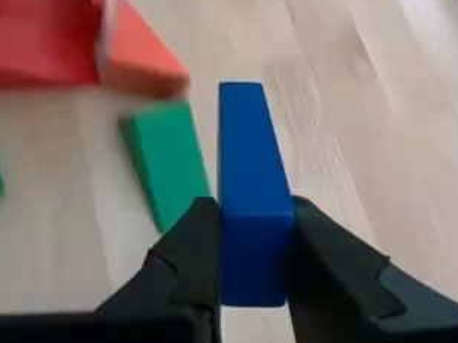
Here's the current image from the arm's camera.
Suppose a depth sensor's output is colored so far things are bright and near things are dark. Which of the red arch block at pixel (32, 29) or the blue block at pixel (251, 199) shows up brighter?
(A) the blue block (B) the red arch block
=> B
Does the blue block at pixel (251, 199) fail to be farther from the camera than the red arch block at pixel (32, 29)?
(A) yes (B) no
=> A
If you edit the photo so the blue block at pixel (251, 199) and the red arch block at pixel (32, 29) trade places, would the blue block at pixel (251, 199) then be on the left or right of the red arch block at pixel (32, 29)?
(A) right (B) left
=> B
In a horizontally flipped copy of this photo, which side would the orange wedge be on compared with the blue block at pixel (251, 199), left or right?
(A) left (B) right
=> B
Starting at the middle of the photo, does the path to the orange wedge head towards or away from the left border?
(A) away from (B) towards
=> B
